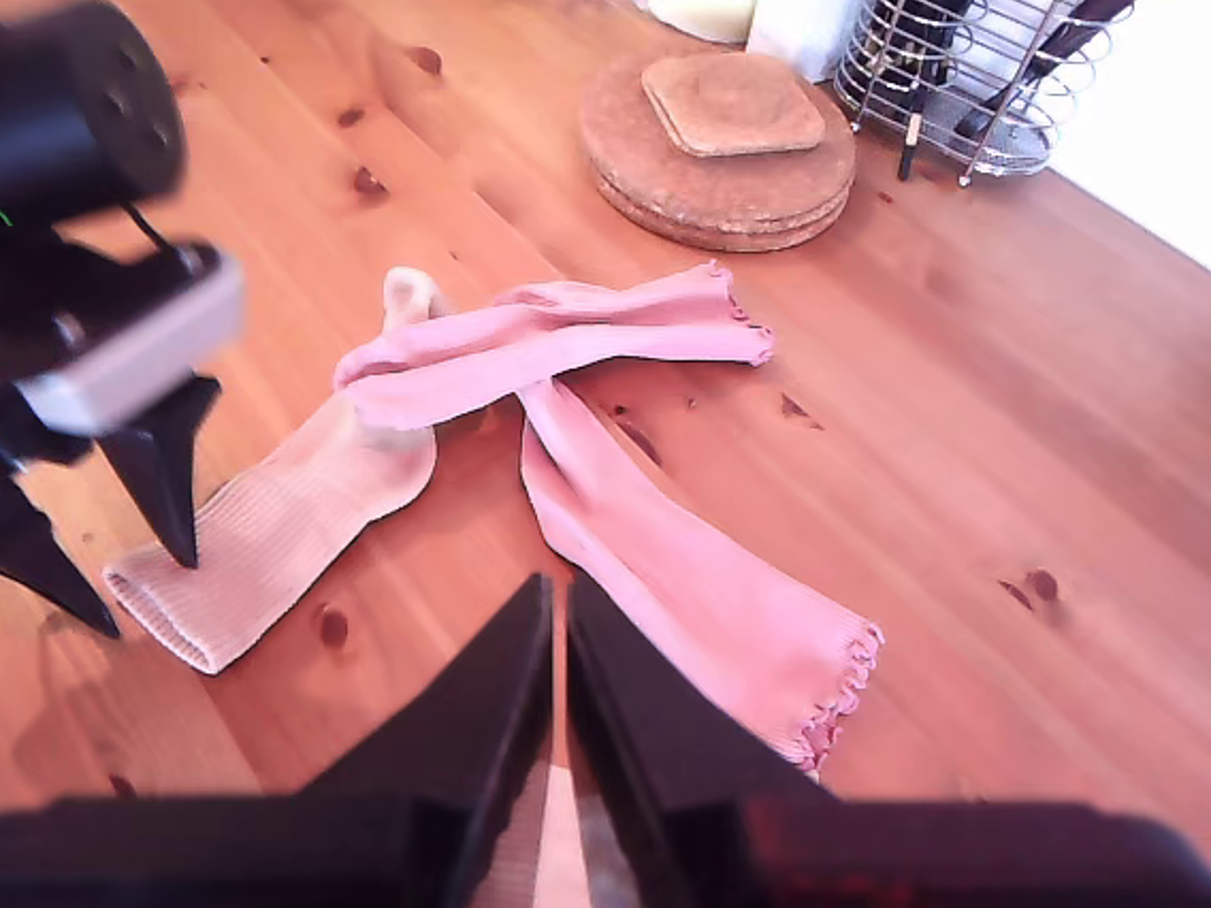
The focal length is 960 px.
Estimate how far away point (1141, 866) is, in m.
0.05
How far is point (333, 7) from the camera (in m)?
0.73
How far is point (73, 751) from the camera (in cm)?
36.9
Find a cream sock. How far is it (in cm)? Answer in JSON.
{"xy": [276, 514], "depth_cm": 43.4}
